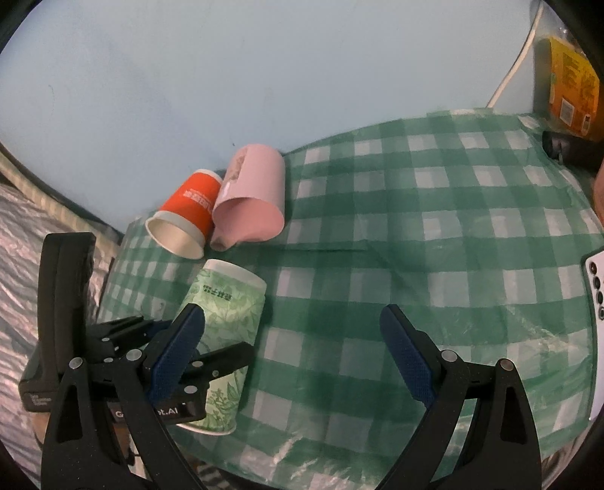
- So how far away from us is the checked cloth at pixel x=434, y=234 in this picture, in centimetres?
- approx. 17.5 centimetres
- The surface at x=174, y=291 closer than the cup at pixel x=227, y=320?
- no
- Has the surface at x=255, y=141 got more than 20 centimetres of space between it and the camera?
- yes
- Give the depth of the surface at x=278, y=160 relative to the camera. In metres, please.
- approx. 0.254 metres
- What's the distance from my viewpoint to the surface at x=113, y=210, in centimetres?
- approx. 48.9 centimetres
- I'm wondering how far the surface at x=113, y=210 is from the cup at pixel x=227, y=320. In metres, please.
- approx. 0.568 metres
